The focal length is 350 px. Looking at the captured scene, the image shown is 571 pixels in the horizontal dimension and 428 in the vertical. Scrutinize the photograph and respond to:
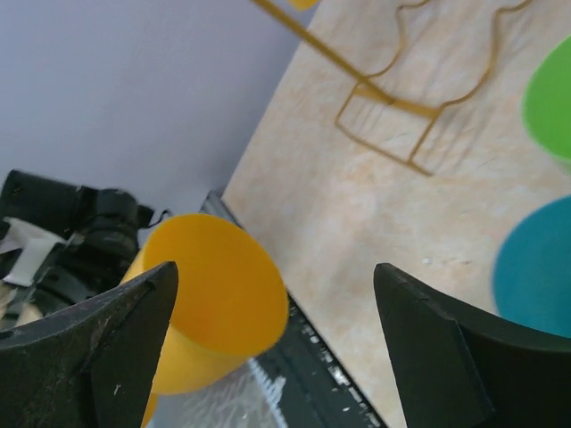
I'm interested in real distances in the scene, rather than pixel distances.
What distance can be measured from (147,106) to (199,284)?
64.4cm

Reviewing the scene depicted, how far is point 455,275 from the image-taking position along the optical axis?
0.351m

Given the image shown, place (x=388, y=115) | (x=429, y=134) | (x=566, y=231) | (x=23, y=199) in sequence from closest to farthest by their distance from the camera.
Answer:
(x=566, y=231), (x=23, y=199), (x=429, y=134), (x=388, y=115)

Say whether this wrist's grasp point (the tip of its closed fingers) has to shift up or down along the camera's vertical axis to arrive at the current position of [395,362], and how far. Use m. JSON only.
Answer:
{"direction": "down", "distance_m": 0.030}

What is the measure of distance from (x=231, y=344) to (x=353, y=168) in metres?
0.388

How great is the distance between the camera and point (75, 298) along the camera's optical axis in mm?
282

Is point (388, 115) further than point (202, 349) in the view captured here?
Yes

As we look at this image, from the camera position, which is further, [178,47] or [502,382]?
[178,47]

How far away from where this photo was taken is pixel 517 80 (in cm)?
35.6

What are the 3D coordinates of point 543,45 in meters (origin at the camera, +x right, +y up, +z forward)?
(0.259, 0.172, 0.346)

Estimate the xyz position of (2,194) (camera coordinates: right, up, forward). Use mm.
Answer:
(-263, 21, 321)

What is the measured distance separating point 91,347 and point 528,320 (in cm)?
19.7

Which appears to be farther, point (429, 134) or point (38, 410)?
point (429, 134)

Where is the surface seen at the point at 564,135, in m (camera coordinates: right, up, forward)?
(0.157, 0.046, 0.195)

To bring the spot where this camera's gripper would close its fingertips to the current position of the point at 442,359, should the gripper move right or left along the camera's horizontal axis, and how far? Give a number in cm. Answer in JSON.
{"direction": "right", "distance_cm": 4.3}

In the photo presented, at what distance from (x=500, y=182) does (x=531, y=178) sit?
27 mm

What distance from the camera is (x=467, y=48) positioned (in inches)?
16.19

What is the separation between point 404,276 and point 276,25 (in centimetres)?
76.4

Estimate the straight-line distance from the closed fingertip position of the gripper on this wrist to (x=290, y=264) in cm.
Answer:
41.2

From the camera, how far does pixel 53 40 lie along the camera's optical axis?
23.54 inches

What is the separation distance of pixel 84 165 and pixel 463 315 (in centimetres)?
78.5

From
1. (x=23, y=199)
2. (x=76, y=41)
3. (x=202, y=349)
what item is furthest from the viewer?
(x=76, y=41)

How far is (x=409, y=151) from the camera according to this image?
0.438m

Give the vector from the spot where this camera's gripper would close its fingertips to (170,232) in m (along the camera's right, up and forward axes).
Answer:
(-0.055, 0.012, 0.031)

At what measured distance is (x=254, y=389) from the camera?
1.737 feet

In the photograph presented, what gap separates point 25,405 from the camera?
60mm

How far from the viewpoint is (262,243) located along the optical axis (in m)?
0.628
